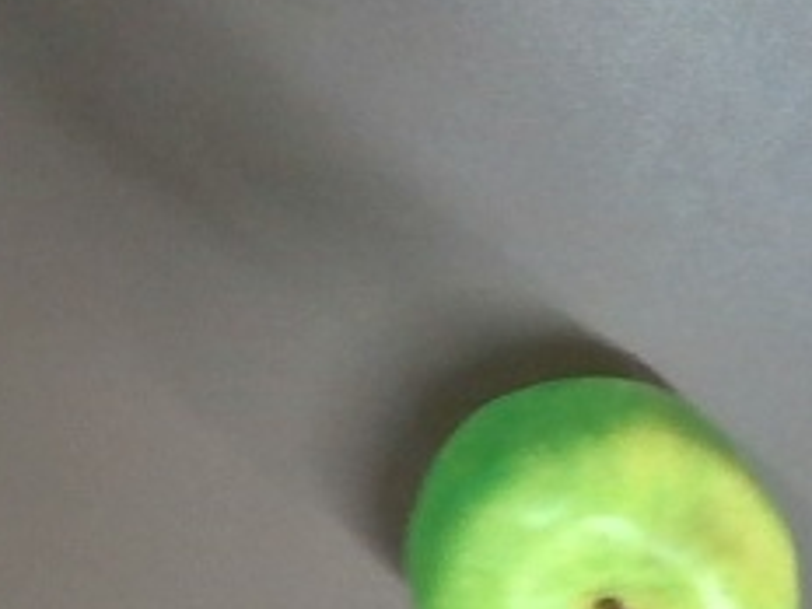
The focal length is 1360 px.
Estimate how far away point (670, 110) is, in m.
0.301
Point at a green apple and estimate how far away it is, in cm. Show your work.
Pixel: (593, 526)
Edges: (407, 568), (796, 568)
Apparent size = 796 - 407 = 389 px
Physical size ≈ 7.6 cm
Depth = focal length × physical size / apparent size = 1360 × 7.6 / 389 = 26.6 cm
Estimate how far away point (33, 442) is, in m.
0.340
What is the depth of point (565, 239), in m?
0.311
